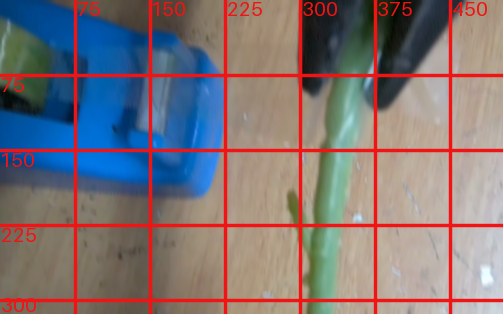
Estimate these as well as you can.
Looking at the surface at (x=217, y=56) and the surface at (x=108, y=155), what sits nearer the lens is the surface at (x=108, y=155).
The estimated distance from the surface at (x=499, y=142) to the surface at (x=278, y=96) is 4 in.
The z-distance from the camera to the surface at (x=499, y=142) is 6 in.
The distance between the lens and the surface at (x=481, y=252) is 6 in.
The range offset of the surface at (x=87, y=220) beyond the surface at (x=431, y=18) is 4 in.
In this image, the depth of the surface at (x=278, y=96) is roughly 7 in.
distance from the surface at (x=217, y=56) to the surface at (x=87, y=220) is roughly 3 in
